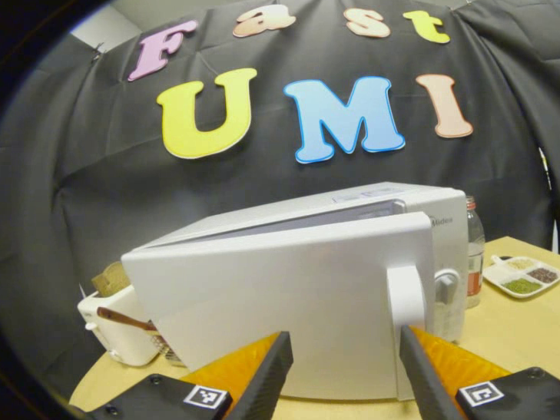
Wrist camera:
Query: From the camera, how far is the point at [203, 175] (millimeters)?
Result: I'd say 724 millimeters.
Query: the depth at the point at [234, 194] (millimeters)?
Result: I'd say 726 millimeters.
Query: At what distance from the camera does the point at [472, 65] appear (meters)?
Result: 0.675 meters.
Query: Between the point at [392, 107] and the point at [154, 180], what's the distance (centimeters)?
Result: Somewhere around 82.8 centimeters.
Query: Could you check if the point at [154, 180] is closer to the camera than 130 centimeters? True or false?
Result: true
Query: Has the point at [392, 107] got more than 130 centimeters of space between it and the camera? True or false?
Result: false
